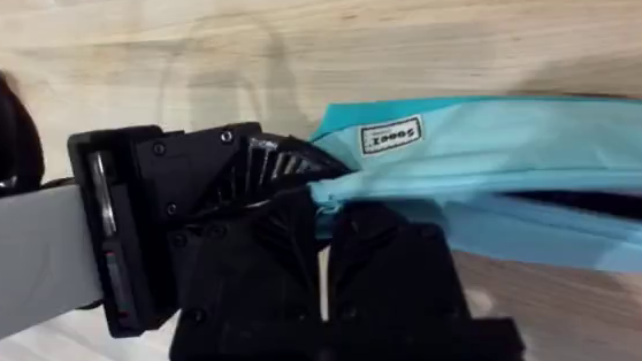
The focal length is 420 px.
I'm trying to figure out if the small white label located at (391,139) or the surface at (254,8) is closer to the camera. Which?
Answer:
The small white label located at (391,139)
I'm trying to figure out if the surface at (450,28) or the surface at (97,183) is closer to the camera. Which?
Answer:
The surface at (97,183)
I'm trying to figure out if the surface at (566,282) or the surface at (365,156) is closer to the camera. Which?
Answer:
The surface at (365,156)
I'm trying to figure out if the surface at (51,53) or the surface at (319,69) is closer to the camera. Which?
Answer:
The surface at (319,69)
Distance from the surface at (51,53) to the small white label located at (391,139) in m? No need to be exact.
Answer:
0.49 m
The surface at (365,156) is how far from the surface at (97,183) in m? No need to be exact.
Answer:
0.12 m
